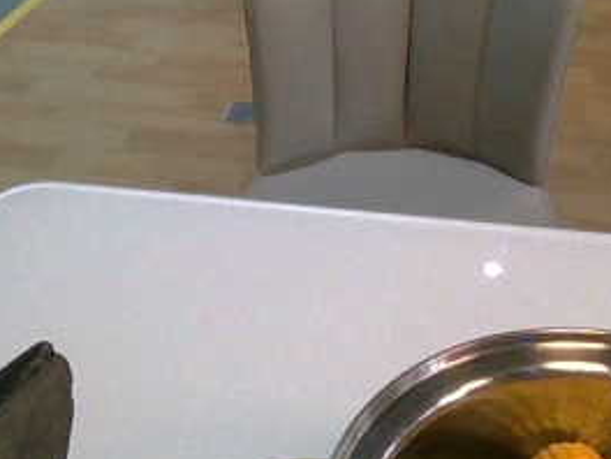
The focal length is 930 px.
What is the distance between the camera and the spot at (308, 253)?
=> 0.757 m
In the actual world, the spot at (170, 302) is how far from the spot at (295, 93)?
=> 0.747 m
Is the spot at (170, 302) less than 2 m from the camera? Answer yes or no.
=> yes
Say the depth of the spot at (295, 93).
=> 1.404 m
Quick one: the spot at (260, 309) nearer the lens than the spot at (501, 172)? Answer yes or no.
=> yes
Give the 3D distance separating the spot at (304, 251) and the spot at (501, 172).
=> 0.741 m
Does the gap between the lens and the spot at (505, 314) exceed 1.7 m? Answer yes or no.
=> no
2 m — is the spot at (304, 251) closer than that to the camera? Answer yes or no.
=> yes
